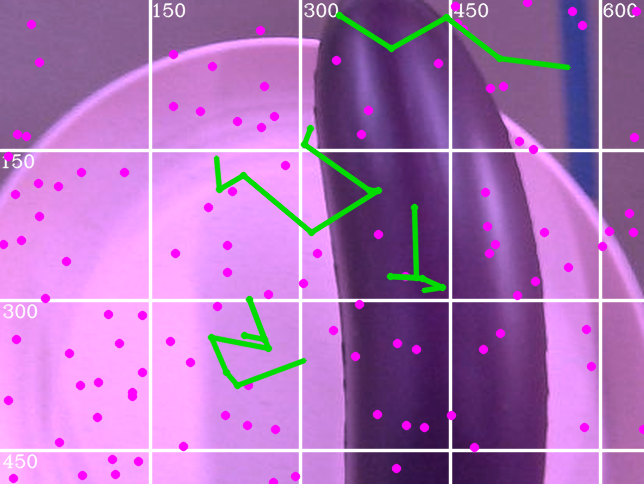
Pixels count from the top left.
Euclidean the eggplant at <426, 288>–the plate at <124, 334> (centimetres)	16.0
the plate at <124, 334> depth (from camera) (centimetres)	26.3
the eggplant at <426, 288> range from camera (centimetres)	13.2
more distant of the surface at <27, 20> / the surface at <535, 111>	surface at <27, 20>
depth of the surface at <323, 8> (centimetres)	25.7
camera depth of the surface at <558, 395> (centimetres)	23.0
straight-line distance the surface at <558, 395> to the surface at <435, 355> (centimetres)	11.7
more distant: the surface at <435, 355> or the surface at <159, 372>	surface at <159, 372>
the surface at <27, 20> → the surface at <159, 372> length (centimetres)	14.2
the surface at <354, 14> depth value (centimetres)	14.9
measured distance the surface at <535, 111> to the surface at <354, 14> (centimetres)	11.3
